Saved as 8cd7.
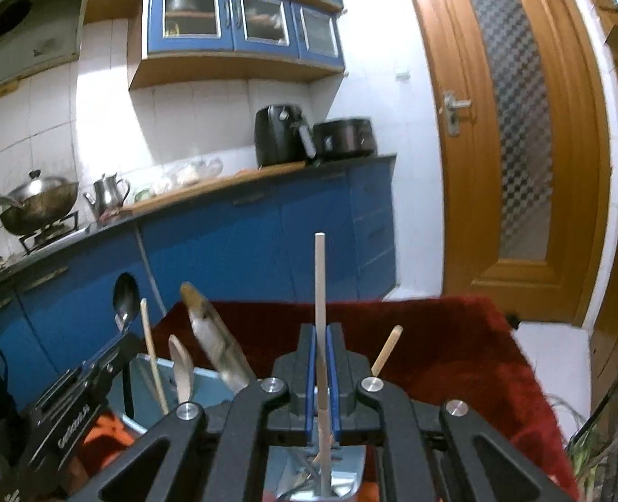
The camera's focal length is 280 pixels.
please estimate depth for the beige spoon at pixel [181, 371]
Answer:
16.5 centimeters
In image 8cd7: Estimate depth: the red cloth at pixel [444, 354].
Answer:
28.0 centimeters
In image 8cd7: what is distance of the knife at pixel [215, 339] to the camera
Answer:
16.0 centimeters
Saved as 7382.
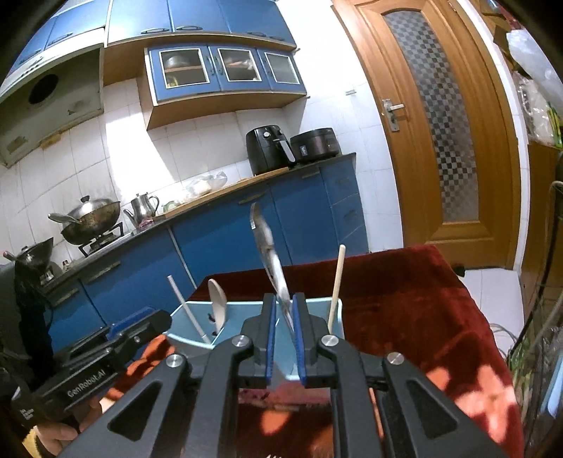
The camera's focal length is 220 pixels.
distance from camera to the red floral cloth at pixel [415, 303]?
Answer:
26.0 centimeters
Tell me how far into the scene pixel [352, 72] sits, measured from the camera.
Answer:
102.0 centimeters
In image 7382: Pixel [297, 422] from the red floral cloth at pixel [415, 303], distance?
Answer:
22.3 centimeters
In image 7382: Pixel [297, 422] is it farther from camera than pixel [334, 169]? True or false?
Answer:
false
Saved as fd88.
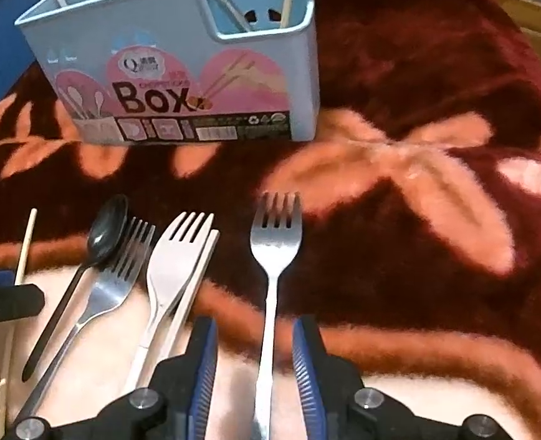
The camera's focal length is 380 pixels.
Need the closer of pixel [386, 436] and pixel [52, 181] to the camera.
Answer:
pixel [386, 436]
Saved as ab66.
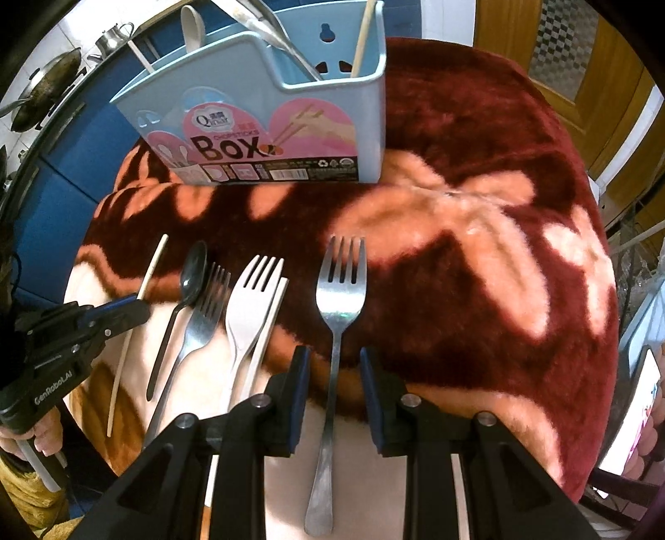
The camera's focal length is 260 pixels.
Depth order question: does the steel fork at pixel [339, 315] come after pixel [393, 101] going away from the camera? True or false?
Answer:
false
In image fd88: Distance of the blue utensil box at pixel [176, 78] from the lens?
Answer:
20.6 centimeters
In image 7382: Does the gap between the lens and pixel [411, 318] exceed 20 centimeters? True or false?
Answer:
true
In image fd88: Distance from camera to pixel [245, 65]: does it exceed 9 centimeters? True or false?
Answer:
true
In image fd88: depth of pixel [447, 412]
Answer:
12.8 centimeters
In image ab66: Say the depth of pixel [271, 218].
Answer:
15.6 centimeters
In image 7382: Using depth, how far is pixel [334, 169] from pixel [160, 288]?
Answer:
112.0 centimeters
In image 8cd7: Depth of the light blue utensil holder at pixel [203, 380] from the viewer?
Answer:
17.4 centimeters
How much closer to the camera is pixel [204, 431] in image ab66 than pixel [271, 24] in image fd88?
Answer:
16.8 centimeters
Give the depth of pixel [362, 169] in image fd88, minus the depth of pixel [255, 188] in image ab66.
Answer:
3.7 centimeters
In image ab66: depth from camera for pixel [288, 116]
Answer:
11.1 centimeters
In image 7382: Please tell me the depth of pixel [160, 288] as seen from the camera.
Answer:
65.9 centimeters
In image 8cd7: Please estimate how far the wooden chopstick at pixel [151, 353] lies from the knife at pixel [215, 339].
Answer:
7.4 centimeters
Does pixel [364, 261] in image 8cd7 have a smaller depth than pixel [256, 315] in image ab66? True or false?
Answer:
false
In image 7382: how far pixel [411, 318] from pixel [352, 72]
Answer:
147.6 centimeters
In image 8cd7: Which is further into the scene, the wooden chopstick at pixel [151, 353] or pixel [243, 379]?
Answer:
the wooden chopstick at pixel [151, 353]
